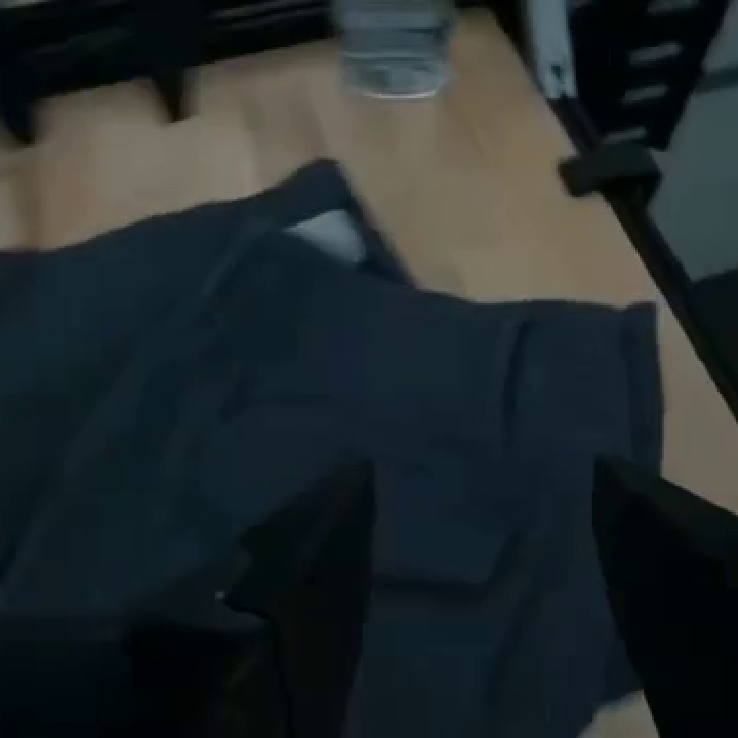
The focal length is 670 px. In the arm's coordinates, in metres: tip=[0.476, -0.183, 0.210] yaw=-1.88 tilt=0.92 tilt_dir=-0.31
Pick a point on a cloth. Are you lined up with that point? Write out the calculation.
Cloth: at (478, 595)
Going straight down, the gripper lands at: (463, 657)
Offset right in the image ≈ 0.006 m
Offset up in the image ≈ 0.021 m
Image right, in the arm's axes = (cos(yaw), sin(yaw)) = (cos(-1.88), sin(-1.88)) = (-0.304, -0.953)
Image up, in the arm's axes = (-sin(yaw), cos(yaw)) = (0.953, -0.304)
Move = offset right * image right + offset up * image up = 0.006 * (-0.304, -0.953) + 0.021 * (0.953, -0.304) = (0.018, -0.012) m
New position = tip + move = (0.476, -0.183) + (0.018, -0.012) = (0.494, -0.195) m
Length of the move = sqrt(0.018^2 + (-0.012)^2) = 0.022 m
Lined up (within 0.02 m)? 0.022 >= 0.02, so no
